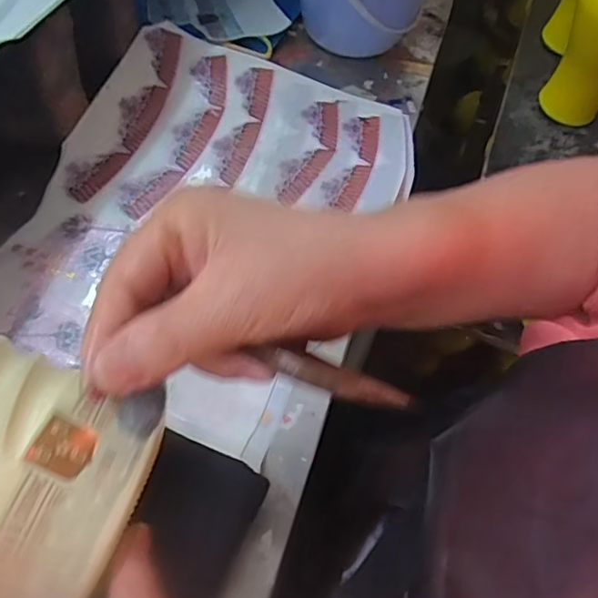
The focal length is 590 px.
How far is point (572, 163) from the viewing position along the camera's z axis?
353 millimetres

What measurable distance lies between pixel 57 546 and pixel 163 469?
0.465 ft

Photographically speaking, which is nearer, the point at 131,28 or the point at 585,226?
the point at 585,226

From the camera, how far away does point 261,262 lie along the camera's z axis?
21.4 centimetres

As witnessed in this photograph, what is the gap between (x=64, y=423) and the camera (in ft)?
0.669

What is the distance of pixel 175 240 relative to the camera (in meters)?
0.221

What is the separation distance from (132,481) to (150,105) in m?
0.409

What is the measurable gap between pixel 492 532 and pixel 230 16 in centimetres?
55.2

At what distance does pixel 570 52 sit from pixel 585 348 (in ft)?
1.547

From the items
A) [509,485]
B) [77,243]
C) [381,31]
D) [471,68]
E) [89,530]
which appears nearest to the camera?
[89,530]

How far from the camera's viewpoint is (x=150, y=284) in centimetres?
22.1

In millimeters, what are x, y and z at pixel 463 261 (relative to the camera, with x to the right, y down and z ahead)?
(77, -18, 274)

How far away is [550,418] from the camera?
0.245 meters

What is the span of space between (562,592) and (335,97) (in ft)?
1.565

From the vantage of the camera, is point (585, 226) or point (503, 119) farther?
point (503, 119)

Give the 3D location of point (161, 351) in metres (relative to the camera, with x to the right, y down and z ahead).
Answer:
(-0.048, 0.018, 0.208)

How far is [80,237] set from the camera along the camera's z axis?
459 mm

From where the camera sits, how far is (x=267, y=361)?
21.8 cm

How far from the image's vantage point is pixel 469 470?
0.264 metres

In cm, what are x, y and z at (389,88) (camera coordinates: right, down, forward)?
(9.1, -21.4, 59.3)

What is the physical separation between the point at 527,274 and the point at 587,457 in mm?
118

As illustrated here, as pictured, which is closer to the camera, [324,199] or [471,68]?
[324,199]

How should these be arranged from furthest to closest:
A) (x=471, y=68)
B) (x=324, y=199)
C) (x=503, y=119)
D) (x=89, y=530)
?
(x=471, y=68) > (x=503, y=119) > (x=324, y=199) > (x=89, y=530)
